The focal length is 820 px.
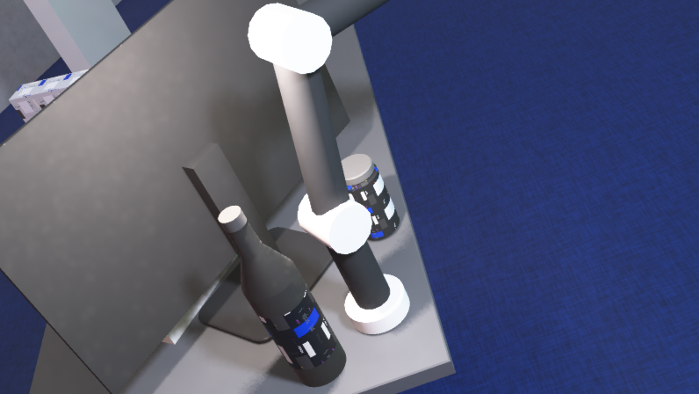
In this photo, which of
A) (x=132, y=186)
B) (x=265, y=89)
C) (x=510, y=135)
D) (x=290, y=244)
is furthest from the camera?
(x=510, y=135)

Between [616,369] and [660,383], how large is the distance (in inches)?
4.33

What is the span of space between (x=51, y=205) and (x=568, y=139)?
6.665ft

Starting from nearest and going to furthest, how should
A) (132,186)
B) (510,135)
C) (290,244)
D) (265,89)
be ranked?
(132,186) → (265,89) → (290,244) → (510,135)

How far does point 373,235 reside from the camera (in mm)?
1311

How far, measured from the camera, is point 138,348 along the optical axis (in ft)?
3.761

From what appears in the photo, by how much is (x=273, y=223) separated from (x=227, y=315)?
217 mm

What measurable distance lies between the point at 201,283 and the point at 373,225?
0.283 m

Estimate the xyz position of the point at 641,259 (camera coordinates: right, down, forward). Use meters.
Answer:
(0.798, 0.172, 2.225)

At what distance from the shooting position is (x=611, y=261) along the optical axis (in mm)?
2258

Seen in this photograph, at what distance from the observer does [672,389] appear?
6.265 ft

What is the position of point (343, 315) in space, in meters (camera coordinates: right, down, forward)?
(-0.009, 0.177, 1.226)

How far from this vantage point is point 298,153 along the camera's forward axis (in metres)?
1.024

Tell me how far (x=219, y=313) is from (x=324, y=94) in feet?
1.593

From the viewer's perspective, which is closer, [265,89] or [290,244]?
[265,89]

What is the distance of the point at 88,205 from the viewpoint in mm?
1052

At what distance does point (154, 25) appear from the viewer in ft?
3.573

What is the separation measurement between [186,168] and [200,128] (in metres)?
0.064

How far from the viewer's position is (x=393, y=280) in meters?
1.191

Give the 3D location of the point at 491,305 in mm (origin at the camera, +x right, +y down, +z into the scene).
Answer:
(399, 305, 2296)

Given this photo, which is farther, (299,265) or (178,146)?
(299,265)

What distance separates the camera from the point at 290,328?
106.4 cm

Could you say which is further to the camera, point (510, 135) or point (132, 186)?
point (510, 135)
